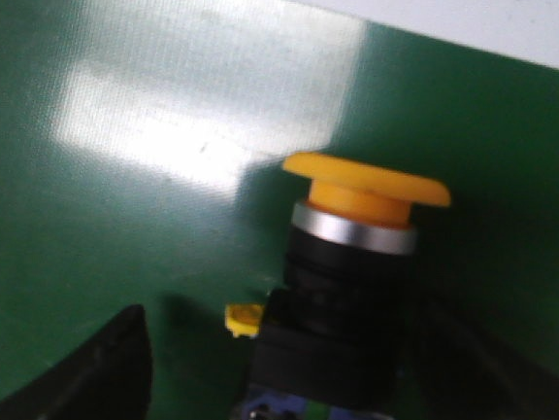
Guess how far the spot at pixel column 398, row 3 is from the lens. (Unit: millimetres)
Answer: 137 millimetres
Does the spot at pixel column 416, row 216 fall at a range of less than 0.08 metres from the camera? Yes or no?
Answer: no
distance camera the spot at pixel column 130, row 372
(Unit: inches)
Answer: 4.2 inches
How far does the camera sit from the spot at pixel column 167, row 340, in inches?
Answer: 5.5 inches
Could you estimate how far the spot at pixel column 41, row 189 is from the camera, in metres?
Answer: 0.140 metres
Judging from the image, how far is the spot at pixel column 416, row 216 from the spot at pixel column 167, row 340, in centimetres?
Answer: 8.0 centimetres
